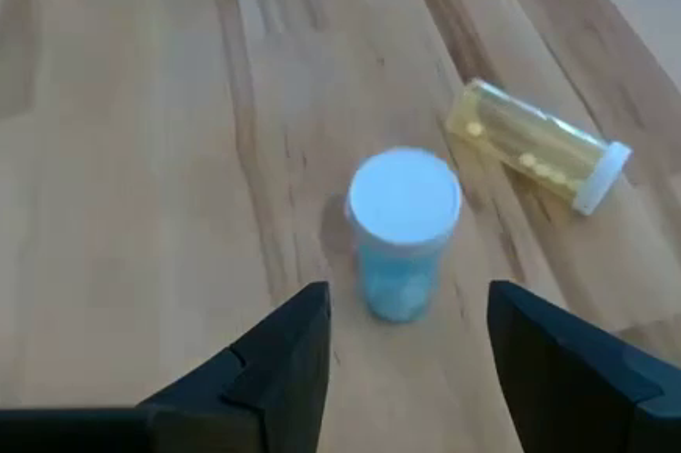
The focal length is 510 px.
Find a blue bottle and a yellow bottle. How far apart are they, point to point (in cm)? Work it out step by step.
Blue bottle: pixel (403, 252), depth ≈ 11.2 cm
Yellow bottle: pixel (541, 144), depth ≈ 18.6 cm
Difference across the image ≈ 6.5 cm
Depth difference = 18.6 − 11.2 = 7.4 cm
Straight-line distance = √(difference across the image² + depth difference²) = √(6.5² + 7.4²) = 9.8 cm
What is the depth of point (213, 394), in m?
0.06
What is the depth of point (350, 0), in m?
0.25
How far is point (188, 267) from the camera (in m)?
0.18
